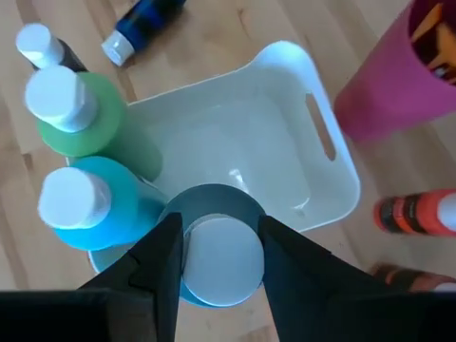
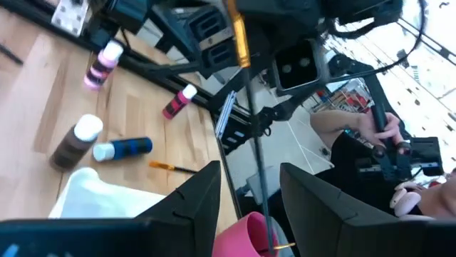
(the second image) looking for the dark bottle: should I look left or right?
left

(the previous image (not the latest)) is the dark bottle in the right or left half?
left

